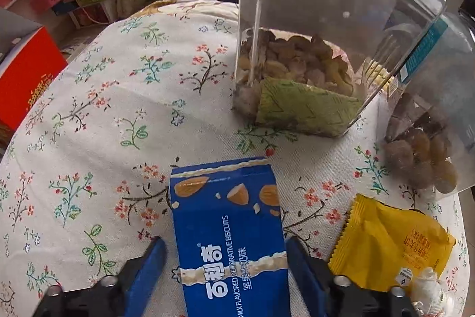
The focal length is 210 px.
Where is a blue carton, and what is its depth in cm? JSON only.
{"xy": [226, 204], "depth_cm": 10.3}
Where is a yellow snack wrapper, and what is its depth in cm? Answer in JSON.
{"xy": [385, 245], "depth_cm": 10.1}
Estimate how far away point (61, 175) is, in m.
0.128
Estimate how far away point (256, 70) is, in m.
0.101
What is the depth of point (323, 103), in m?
0.105
